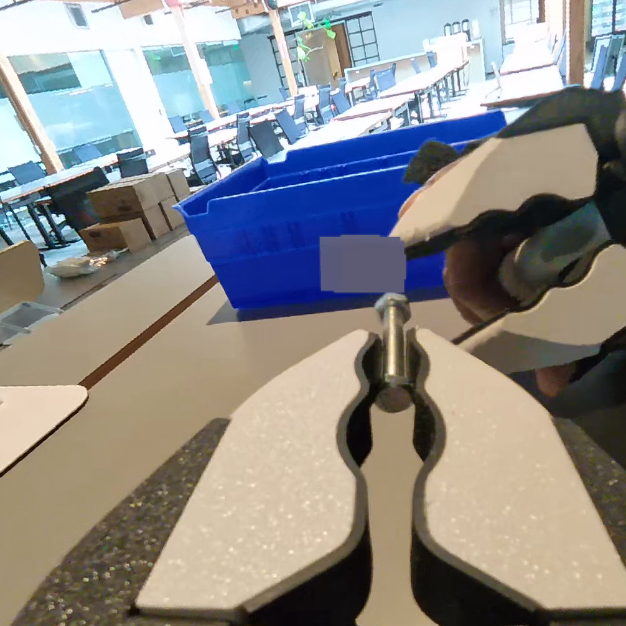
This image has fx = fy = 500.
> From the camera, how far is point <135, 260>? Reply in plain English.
Along the camera's viewing axis, point <135, 260> is 251.8 centimeters out.
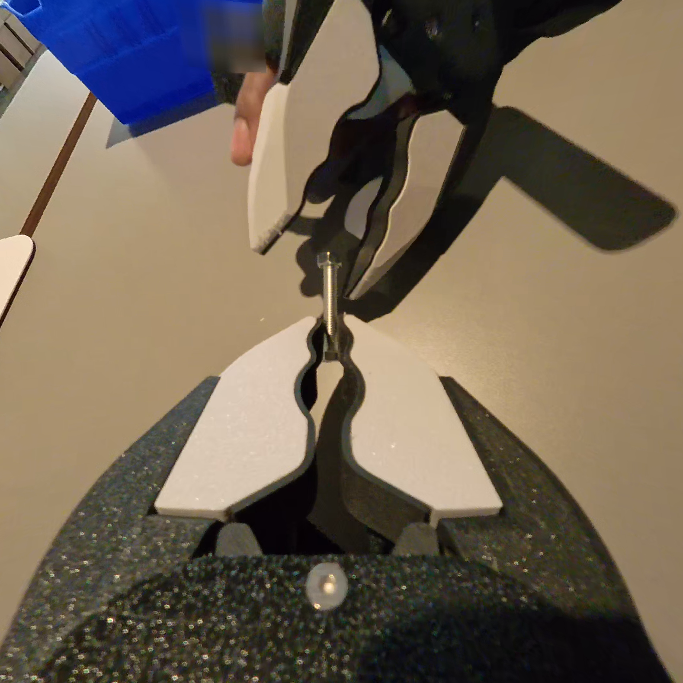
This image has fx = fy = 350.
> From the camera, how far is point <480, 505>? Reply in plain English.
Along the camera's viewing axis, point <480, 505> is 6.5 centimeters out.
